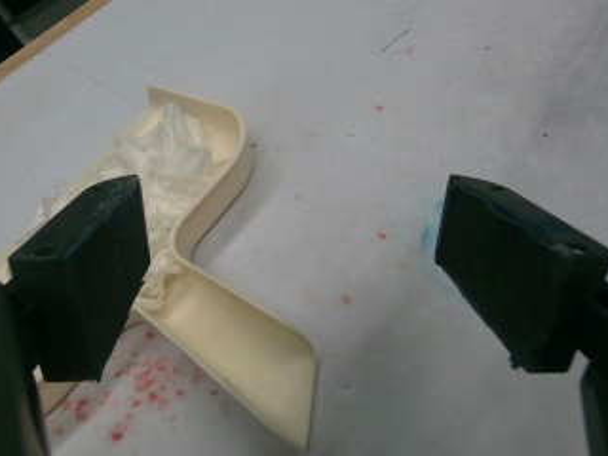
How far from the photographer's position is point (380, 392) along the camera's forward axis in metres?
0.128

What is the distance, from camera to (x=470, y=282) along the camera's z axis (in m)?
0.097

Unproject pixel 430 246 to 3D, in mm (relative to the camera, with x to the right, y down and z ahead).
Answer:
(45, 6, 152)

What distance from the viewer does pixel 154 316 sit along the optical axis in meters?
0.157

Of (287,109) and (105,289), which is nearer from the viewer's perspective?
(105,289)

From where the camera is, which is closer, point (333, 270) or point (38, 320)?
point (38, 320)

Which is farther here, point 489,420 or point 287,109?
point 287,109

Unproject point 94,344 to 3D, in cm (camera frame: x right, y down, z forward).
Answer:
(-3.9, 2.2, 7.4)

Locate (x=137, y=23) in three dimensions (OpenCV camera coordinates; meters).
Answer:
(-0.135, -0.166, 0.323)

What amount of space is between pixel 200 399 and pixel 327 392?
0.044m

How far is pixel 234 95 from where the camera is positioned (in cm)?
23.3

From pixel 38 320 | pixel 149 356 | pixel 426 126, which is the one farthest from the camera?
pixel 426 126

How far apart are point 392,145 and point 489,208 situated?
99 mm

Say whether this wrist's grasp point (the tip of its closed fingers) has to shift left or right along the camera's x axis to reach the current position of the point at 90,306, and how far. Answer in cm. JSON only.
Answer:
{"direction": "left", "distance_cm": 3.6}

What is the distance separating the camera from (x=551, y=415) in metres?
0.116

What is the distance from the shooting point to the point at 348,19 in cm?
24.8

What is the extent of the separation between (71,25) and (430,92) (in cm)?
39.1

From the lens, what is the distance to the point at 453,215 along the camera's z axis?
0.333 ft

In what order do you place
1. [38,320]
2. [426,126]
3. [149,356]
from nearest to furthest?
1. [38,320]
2. [149,356]
3. [426,126]

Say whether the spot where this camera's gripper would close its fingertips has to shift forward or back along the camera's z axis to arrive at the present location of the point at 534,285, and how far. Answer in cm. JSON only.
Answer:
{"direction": "back", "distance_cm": 3.0}

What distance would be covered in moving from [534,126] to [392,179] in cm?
6.0

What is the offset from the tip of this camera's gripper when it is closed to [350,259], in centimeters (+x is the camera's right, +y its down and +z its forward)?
(2.1, 1.6, 4.9)

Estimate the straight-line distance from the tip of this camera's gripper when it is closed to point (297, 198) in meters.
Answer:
0.072

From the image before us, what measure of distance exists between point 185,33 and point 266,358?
0.250 meters

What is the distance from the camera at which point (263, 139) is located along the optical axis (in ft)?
0.678

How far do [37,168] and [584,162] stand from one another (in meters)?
0.281

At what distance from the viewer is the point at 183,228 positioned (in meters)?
0.164
